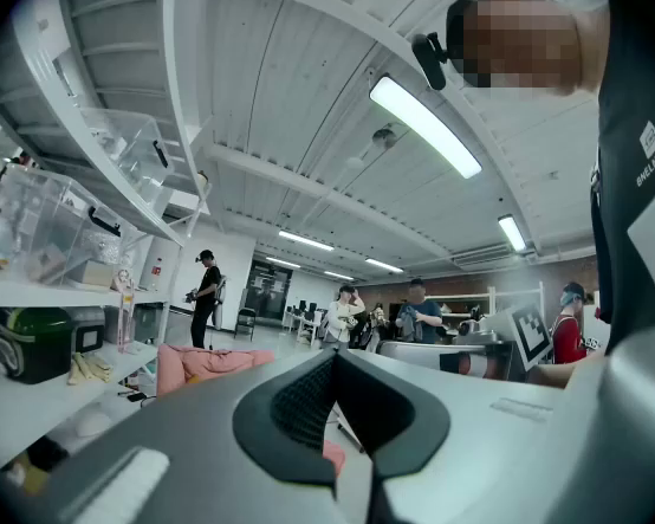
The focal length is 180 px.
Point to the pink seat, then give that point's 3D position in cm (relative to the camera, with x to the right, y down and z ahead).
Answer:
(203,364), at (-59.0, 48.6, 68.4)

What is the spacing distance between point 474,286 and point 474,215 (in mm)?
2104

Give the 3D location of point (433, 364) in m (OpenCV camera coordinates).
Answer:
(0.095, 0.094, 0.133)

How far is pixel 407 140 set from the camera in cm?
154.1

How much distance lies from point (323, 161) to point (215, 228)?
3.942 m

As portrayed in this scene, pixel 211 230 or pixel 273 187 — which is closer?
pixel 273 187

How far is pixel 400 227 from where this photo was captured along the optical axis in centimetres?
306.4

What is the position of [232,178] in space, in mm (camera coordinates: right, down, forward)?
(-1590, -1395, 2625)

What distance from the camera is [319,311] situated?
15.304 ft

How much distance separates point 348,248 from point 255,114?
375.5cm

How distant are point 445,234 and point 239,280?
514.1cm

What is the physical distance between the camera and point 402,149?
1674 mm

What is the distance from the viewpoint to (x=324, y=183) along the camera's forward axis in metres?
2.513

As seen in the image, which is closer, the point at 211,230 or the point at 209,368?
the point at 209,368

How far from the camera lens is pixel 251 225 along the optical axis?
3986 millimetres

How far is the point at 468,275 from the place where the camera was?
375.7cm

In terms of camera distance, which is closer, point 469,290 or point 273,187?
point 273,187

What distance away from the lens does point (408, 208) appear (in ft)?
8.722
